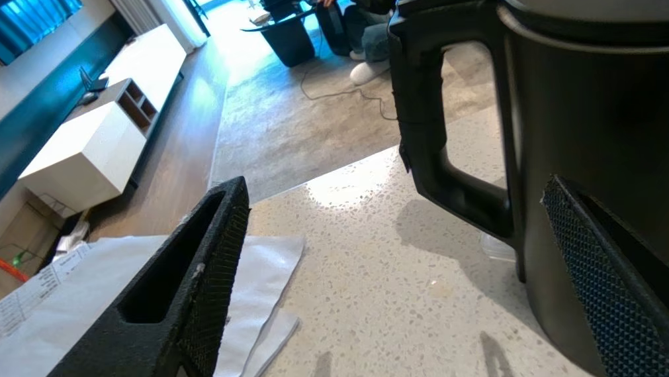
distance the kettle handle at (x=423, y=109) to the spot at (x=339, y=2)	2.6 metres
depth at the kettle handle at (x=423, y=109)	0.2 metres
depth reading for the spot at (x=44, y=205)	2.5 metres
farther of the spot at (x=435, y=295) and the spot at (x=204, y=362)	The spot at (x=435, y=295)
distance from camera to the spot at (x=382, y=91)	2.3 metres
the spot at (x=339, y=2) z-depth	2.6 metres
